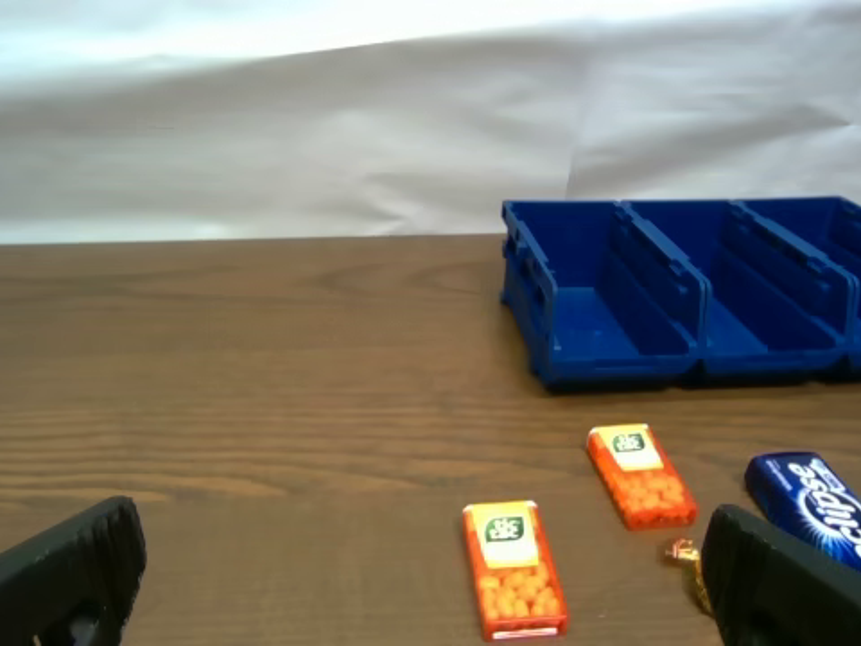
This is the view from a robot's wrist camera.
* **gripper approach distance the blue plastic three-compartment tray near (820, 288):** 30.5 cm
* **forward fingertip travel left to the blue pack near (811, 508):** 15.6 cm
* **lateral gap from the fingertips to the blue plastic three-compartment tray near (820, 288):** Right: 25.7 cm
* **lateral correction for the blue pack near (811, 508):** Right: 18.8 cm
